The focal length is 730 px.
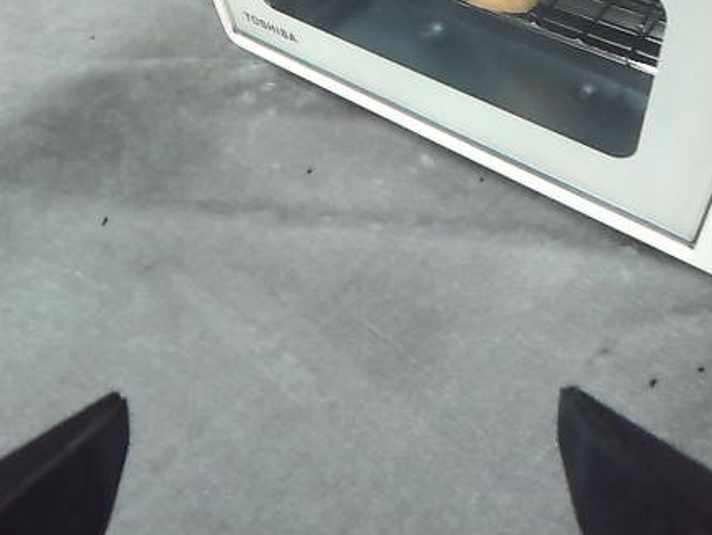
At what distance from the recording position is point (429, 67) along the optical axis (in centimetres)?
37.9

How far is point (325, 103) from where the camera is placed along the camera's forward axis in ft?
1.503

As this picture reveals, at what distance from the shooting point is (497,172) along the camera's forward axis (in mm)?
409

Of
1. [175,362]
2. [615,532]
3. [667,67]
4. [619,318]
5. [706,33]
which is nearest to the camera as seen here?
[615,532]

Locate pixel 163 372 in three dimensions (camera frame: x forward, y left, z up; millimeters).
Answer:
(375, 98, -53)

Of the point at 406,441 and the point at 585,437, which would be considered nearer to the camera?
the point at 585,437

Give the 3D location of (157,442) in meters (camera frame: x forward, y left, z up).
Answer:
(0.356, 0.096, -0.084)

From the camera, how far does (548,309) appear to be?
36.1cm

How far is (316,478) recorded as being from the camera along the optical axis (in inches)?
13.21

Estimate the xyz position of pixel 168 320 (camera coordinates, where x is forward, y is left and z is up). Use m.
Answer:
(0.391, 0.100, -0.028)

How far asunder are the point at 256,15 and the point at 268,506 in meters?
0.280

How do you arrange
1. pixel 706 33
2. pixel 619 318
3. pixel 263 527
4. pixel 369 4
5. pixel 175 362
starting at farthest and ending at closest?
pixel 369 4 → pixel 175 362 → pixel 619 318 → pixel 263 527 → pixel 706 33

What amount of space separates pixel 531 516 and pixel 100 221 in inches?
11.33

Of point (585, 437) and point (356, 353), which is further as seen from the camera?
point (356, 353)

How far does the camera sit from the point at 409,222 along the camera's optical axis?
1.313 feet

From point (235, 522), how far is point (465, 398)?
4.62 inches

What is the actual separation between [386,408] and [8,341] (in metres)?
0.211

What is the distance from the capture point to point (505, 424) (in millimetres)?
335

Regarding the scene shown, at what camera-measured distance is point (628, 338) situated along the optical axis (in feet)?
1.141

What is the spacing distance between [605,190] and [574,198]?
0.061ft

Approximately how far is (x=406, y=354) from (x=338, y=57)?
17.6 centimetres

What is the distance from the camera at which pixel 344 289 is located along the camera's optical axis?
15.14 inches

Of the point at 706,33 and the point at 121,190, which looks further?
the point at 121,190
